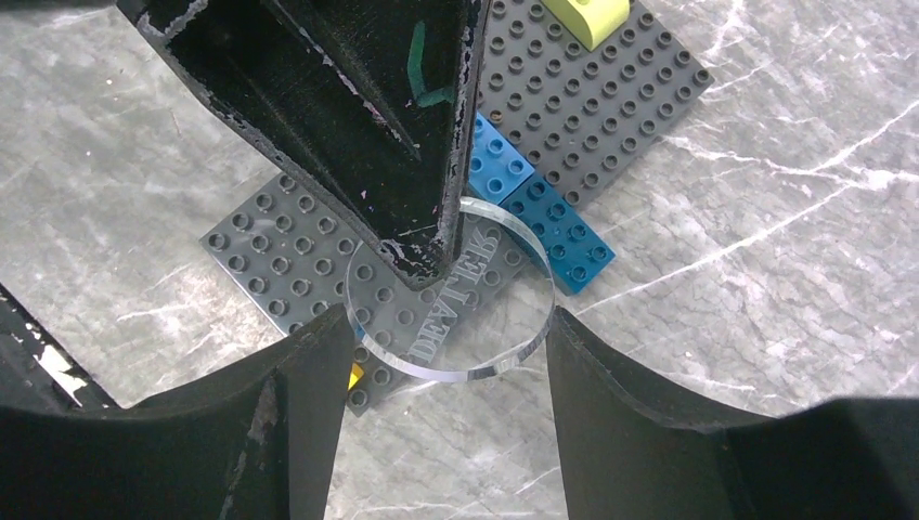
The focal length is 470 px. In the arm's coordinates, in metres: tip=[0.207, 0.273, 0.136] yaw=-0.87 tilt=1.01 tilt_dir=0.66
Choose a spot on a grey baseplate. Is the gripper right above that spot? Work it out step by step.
Grey baseplate: at (582, 105)
Spot straight below the gripper: (449, 316)
Error right in the image ≈ 0.080 m
Error up in the image ≈ 0.124 m
Image right, in the arm's axes = (cos(yaw), sin(yaw)) = (cos(-0.87), sin(-0.87)) = (0.645, -0.764)
Image up, in the arm's axes = (-sin(yaw), cos(yaw)) = (0.764, 0.645)
Move = error right * image right + error up * image up = 0.080 * (0.645, -0.764) + 0.124 * (0.764, 0.645) = (0.146, 0.019) m
Goal = tip + move = (0.207, 0.273) + (0.146, 0.019) = (0.353, 0.292) m
Length of the move = sqrt(0.146^2 + 0.019^2) = 0.147 m
Lined up (within 0.02 m)? 0.147 >= 0.02, so no
